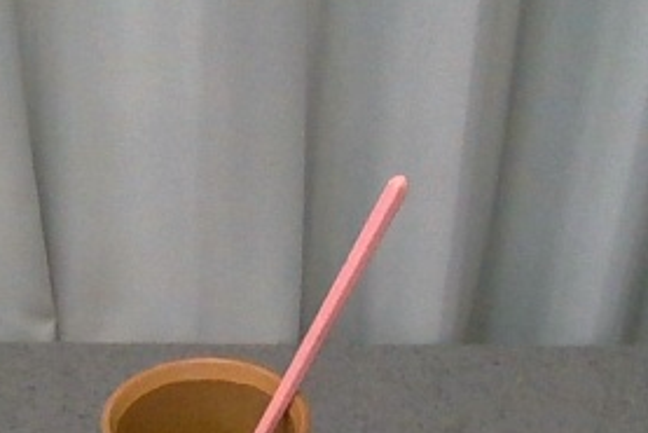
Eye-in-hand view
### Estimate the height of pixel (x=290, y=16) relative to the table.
about 22.1 cm

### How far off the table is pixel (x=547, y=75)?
about 17.3 cm

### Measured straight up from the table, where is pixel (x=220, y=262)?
about 6.3 cm

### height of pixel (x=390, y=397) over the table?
about 0.0 cm

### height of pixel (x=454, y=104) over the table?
about 17.0 cm

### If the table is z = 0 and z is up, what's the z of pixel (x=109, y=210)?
about 9.2 cm

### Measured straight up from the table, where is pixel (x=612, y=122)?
about 15.4 cm

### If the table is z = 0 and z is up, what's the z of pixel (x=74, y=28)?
about 21.1 cm

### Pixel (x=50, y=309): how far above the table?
about 1.9 cm

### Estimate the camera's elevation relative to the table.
about 35.3 cm

